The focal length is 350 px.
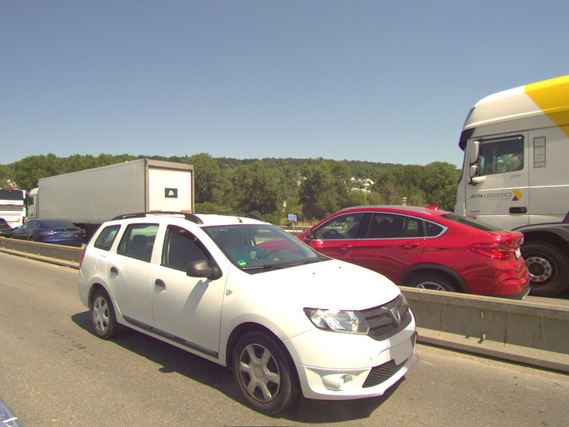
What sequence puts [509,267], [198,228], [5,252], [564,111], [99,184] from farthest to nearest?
[99,184], [5,252], [564,111], [198,228], [509,267]

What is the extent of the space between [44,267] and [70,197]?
421 inches

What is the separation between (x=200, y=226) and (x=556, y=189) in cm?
610

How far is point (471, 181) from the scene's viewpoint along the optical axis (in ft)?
24.8

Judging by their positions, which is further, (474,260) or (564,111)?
(564,111)

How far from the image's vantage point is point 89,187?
715 inches

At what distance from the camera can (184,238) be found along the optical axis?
5492 millimetres

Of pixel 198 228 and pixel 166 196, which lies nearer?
pixel 198 228

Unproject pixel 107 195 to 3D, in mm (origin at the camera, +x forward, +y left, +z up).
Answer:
(16837, 8674, 834)

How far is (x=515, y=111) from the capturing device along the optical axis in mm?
6835

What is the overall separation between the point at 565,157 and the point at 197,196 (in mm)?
13661

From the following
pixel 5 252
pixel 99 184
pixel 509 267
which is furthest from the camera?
pixel 99 184

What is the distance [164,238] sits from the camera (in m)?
5.15

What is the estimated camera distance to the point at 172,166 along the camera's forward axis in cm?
1553

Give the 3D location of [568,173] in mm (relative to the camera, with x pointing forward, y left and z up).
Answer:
(6362, -4810, 664)

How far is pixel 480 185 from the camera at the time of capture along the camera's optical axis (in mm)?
7196

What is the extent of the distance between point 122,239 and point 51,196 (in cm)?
2165

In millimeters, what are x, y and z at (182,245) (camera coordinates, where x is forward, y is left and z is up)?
(5377, 1573, -482)

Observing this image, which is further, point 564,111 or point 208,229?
point 564,111

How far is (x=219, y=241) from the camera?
16.6 feet

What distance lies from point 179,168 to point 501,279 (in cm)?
1390

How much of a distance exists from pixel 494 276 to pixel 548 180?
3.25 m

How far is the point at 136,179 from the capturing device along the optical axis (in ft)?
50.1
